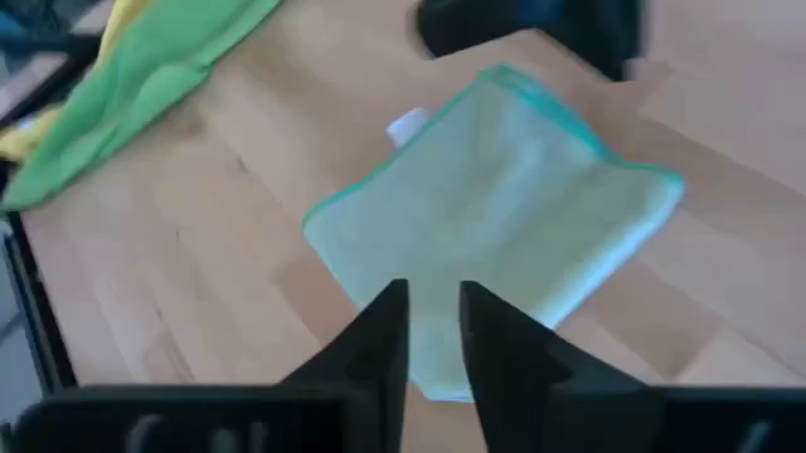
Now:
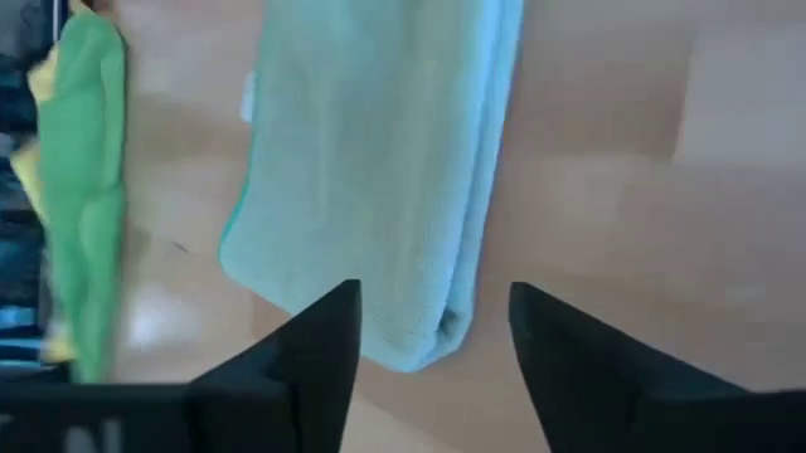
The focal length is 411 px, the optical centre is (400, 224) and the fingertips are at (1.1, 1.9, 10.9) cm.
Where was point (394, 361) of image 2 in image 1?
[427, 389]
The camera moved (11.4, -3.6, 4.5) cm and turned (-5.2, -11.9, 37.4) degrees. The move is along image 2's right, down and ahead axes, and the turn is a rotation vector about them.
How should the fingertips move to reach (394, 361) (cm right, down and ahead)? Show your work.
Match in image 1: (427, 389)
Lens distortion: small
Without the rotation = (427, 389) rotated by (5.2, 11.9, -37.4) degrees = (595, 279)
Disparity in x = 595 - 394 = 201 px
Pixels from centre = 595 - 400 = 195 px
Depth = (focal length × move right - pixels from centre × move ahead) / disparity = (411 × 11.4 - 195 × 4.5) / 201 = (4685.4 - 877.5) / 201 = 3807.9 / 201 = 18.9 cm
Right of the camera = (x - centre x) × depth / focal length = (394 - 400) × 18.9 / 411 = -0.3 cm
Down from the camera = (y - centre y) × depth / focal length = (361 - 224) × 18.9 / 411 = 6.3 cm
From the fingertips = (right, down, depth) - fingertips = (-0.3, 6.3, 18.9) - (1.1, 1.9, 10.9) = (-1.4, 4.4, 8.0) cm
Between the fingers? no
